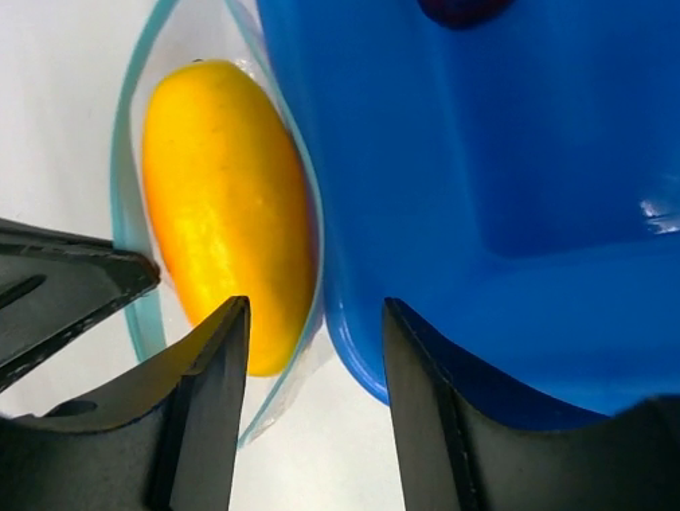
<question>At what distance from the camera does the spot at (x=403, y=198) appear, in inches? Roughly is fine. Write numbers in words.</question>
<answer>ten inches</answer>
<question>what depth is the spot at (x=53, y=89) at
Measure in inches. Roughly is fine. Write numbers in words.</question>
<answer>eighteen inches</answer>
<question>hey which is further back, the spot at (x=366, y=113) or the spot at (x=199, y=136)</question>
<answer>the spot at (x=366, y=113)</answer>
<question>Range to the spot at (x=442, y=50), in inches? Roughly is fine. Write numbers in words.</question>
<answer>twelve inches</answer>
